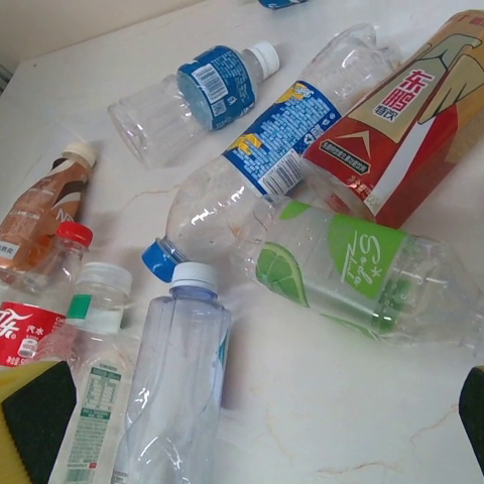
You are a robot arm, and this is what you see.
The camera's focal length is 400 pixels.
With x set to the broad white cap at x=264, y=50's center column, would img[:, x:] contain the brown bottle at x=22, y=241's center?
Options: no | yes
Answer:
no
A person stands across from the camera looking straight at it. To that person, is the broad white cap at x=264, y=50 on the right or left side of the brown bottle at x=22, y=241?
Options: left | right
Answer:
left
